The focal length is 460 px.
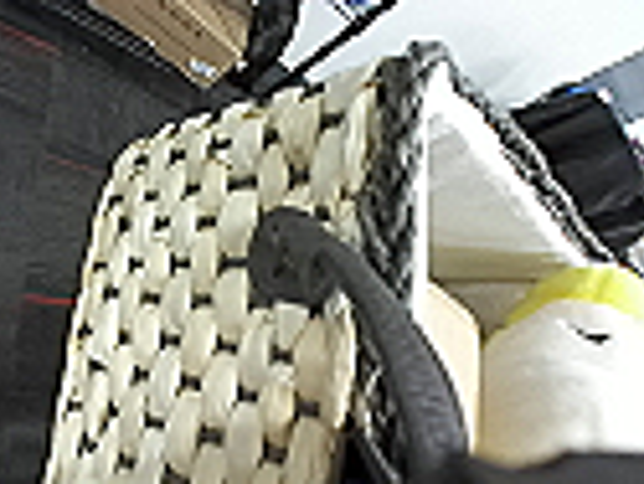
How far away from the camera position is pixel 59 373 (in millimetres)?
824

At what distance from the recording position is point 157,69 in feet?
4.171

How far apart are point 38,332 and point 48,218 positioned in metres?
0.233

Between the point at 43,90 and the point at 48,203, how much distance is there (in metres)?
0.268

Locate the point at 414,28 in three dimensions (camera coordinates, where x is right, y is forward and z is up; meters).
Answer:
(0.314, 1.609, 0.728)

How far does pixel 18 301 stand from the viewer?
0.805 metres

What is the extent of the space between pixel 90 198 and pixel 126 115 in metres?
0.263

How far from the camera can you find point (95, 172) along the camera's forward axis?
1015 mm

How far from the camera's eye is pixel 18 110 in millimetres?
922

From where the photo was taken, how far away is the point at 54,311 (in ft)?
2.780

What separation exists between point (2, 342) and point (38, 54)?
645 millimetres

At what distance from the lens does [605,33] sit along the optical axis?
1.685m

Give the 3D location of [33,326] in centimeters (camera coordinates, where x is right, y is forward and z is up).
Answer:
(-52.6, 81.0, -15.5)

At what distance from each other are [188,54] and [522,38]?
46.68 inches

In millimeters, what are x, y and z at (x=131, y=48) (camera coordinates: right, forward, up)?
(-498, 1191, 504)

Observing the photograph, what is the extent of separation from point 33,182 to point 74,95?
25.8cm

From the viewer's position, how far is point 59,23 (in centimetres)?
105.1

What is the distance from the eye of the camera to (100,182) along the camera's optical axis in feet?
3.347
